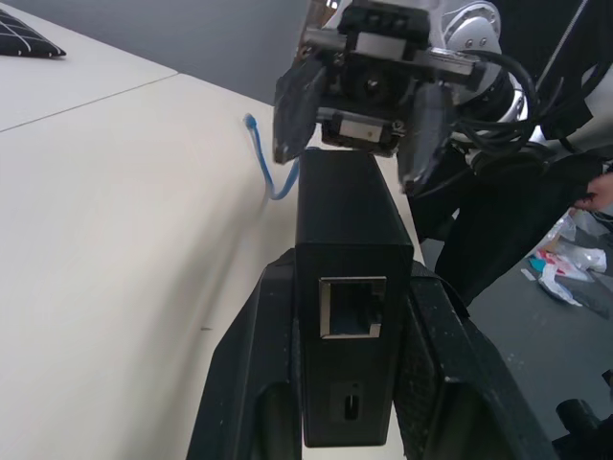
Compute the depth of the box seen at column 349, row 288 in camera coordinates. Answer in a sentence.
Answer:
The photo places the box seen at column 349, row 288 at a depth of 70 mm.
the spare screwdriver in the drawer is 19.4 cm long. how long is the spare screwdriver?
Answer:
19.4 cm
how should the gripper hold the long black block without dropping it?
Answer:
grip it firmly and evenly on both sides, and keep it steady while moving.
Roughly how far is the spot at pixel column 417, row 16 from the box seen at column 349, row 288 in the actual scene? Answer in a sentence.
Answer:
Taking depth into account, the spot at pixel column 417, row 16 and the box seen at column 349, row 288 are 125 mm apart.
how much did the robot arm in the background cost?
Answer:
i can't tell what the arm cost from a photo.
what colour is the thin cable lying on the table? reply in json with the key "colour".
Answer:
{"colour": "blue"}
